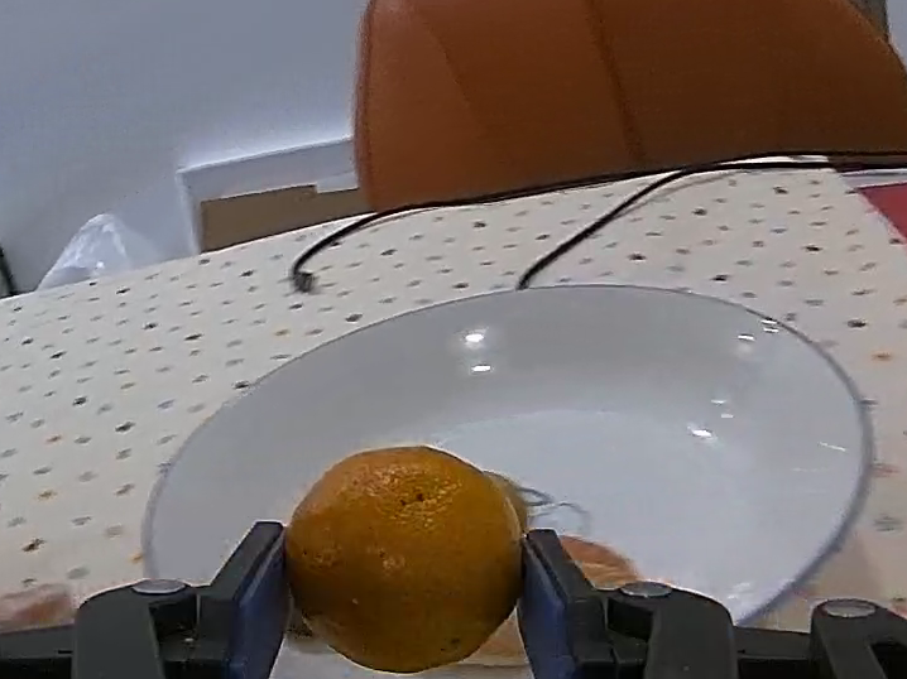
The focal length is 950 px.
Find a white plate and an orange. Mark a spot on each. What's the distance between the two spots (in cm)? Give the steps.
White plate: pixel (681, 431), depth ≈ 29.7 cm
Orange: pixel (399, 549), depth ≈ 12.6 cm
Difference in the image plane ≈ 8.9 cm
Depth difference = 29.7 − 12.6 = 17.1 cm
Distance = √(difference in the image plane² + depth difference²) = √(8.9² + 17.1²) = 19.3 cm
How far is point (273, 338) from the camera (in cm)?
46.4
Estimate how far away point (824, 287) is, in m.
0.390
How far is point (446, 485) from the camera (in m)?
0.133
